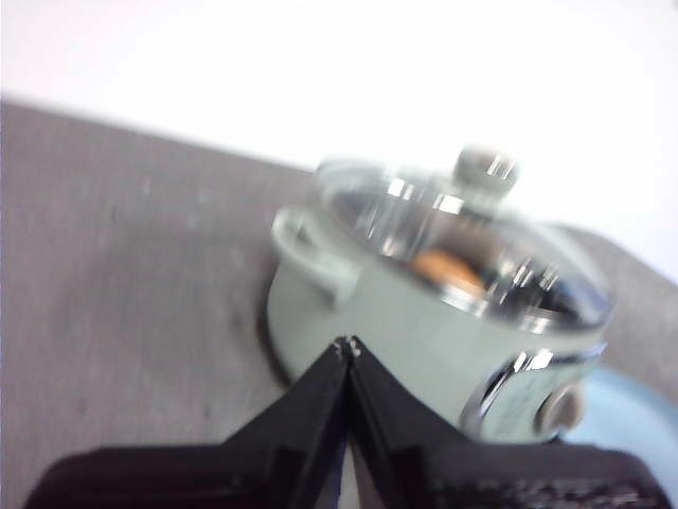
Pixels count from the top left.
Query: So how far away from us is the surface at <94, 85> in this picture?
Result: Roughly 66.9 centimeters
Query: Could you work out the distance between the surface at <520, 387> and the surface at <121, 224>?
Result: Roughly 39.6 centimeters
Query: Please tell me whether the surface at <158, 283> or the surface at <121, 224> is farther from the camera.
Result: The surface at <121, 224>
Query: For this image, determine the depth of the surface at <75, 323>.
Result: Roughly 34.2 centimeters
